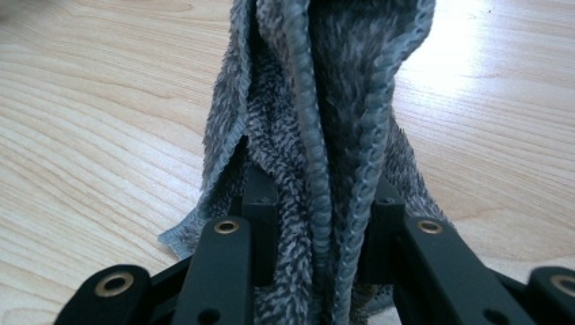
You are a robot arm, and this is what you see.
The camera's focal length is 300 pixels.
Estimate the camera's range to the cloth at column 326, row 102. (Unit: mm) 74
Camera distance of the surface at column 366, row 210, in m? 0.070
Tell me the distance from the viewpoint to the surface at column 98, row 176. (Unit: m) 0.157
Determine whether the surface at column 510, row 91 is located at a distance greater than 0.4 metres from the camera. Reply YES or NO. NO
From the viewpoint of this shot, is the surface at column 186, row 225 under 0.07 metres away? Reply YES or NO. NO
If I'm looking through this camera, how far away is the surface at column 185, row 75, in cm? 19.9
